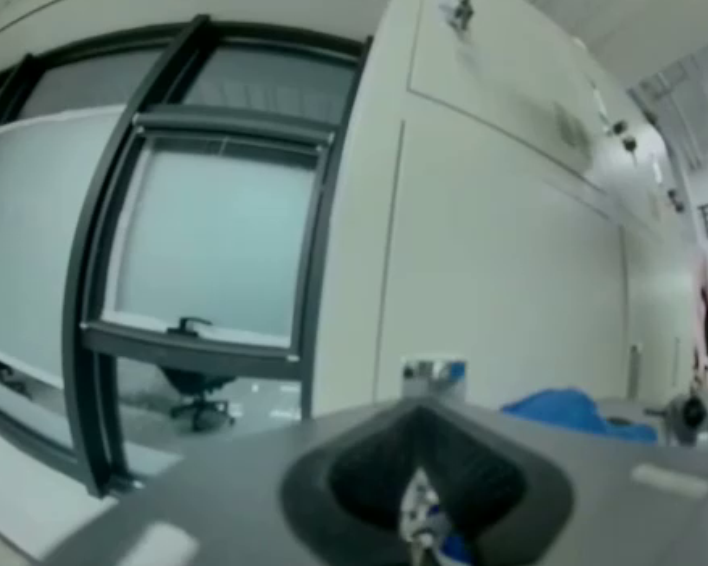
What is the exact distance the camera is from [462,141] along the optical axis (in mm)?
148

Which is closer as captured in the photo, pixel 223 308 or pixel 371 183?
pixel 371 183

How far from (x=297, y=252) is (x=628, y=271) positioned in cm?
88.8

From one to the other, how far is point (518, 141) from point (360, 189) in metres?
0.154

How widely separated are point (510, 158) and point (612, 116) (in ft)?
1.238

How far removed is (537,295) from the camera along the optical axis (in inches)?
5.72

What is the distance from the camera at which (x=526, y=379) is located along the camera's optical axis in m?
0.137

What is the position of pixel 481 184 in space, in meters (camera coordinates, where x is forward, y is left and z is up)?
(0.146, -0.086, 0.070)

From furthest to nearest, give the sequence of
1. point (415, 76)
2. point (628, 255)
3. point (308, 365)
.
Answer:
point (308, 365), point (628, 255), point (415, 76)

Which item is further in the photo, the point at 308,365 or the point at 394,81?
the point at 308,365

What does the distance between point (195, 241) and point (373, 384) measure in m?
0.923

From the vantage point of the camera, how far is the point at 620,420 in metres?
0.083

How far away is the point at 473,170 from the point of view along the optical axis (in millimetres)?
147

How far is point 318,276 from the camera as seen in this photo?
2.657 ft

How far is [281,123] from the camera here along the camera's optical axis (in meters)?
0.847

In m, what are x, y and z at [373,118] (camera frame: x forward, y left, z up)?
(0.139, -0.008, 0.106)

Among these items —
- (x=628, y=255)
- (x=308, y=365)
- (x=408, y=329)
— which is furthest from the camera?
(x=308, y=365)

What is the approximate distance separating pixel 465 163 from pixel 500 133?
0.059m

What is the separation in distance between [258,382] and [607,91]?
4.219ft

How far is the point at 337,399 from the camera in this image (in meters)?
0.120

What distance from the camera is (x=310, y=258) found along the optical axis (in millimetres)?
829

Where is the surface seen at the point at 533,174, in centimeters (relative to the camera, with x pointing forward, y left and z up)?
(15.7, -14.6, 9.4)

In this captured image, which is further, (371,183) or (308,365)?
(308,365)
